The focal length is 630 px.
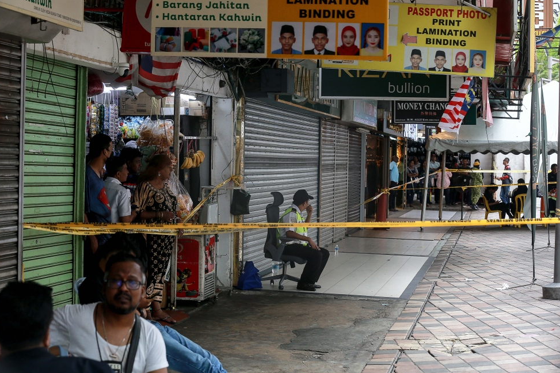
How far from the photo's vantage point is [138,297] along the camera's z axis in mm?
3079

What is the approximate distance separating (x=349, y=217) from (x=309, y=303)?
9274mm

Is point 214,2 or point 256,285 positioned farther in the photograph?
point 256,285

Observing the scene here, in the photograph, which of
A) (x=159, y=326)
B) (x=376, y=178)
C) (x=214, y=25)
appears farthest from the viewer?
(x=376, y=178)

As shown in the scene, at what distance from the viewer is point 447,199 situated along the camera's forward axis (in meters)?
29.6

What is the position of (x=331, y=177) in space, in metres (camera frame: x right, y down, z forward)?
(1.24, -0.23, 15.01)

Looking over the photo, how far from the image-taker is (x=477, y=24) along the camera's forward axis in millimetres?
7677

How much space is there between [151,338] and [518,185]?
713 inches

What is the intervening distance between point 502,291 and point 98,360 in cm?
749

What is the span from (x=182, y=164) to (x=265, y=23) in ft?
11.8

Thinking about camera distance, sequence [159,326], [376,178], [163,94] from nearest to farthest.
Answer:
1. [159,326]
2. [163,94]
3. [376,178]

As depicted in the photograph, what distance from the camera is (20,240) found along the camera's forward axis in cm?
532

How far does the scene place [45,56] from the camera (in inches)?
216

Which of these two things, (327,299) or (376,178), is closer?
(327,299)

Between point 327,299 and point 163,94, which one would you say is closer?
point 163,94

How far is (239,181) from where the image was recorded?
29.4ft

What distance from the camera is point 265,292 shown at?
904cm

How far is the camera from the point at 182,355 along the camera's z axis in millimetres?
3843

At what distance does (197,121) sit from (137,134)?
1.15 metres

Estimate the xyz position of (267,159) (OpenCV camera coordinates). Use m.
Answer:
(-0.20, -0.46, 10.56)

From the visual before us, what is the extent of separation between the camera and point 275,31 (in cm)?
549

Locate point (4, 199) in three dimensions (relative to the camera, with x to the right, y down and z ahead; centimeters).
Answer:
(-224, 11, 512)

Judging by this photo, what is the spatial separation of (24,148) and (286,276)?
15.9 ft
